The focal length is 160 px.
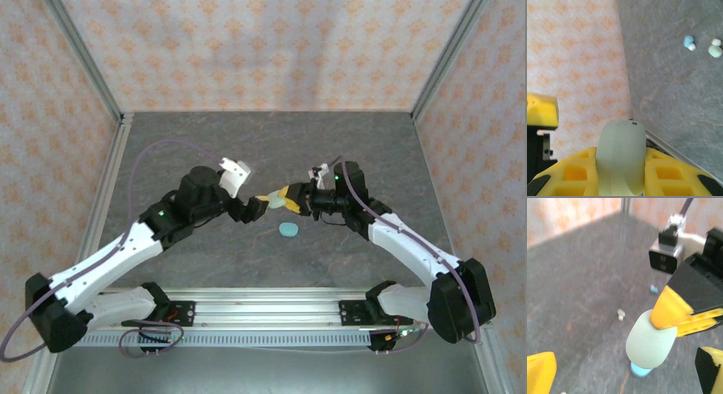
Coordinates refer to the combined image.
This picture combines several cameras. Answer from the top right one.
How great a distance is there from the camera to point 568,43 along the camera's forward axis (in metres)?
0.675

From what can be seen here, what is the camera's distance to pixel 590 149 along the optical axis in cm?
8.5

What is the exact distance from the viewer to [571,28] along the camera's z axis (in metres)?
0.670

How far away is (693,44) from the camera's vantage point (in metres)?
0.290

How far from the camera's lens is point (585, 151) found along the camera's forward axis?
8.4 cm

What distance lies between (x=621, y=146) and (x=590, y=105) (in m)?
0.680

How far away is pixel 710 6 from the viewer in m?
0.247

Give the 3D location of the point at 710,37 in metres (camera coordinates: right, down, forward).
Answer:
(0.139, -0.099, 0.259)

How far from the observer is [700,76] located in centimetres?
29.5

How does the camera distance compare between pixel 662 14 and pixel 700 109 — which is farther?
pixel 662 14

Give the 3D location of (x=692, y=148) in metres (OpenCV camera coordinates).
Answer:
(0.152, 0.115, 0.361)

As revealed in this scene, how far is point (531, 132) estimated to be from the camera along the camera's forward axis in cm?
20.1

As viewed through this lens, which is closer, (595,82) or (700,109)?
(700,109)

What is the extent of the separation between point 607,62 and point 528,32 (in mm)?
337

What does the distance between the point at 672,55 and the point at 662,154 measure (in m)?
0.321

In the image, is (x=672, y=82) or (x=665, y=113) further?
(x=665, y=113)

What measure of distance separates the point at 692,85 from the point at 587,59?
51.3cm
